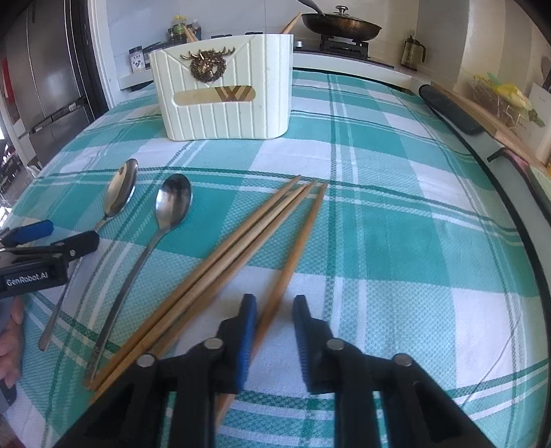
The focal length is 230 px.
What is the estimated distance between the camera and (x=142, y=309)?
0.118 m

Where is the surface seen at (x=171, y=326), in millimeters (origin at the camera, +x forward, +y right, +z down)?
(111, -61, 59)

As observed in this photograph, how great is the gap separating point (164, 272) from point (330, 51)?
780mm

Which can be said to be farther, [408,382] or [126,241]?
[126,241]

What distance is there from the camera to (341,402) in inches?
1.86

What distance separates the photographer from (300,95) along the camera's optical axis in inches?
14.82

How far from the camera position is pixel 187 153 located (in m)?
0.235

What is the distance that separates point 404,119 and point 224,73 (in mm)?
326

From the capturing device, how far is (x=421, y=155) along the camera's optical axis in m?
0.249

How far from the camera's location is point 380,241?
0.155 m

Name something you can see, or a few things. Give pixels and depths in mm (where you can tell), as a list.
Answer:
- pan (341, 25)
- spoons (172, 204): 161 mm

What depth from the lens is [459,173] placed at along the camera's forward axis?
23.1cm

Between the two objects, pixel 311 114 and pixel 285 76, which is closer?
pixel 285 76

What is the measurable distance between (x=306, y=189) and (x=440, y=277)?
13.1cm

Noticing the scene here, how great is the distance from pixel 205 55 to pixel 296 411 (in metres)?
0.290

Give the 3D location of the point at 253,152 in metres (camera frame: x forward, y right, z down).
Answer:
(0.232, -0.023, -0.076)

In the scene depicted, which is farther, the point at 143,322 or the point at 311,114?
the point at 311,114

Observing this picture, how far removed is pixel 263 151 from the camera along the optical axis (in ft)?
0.768
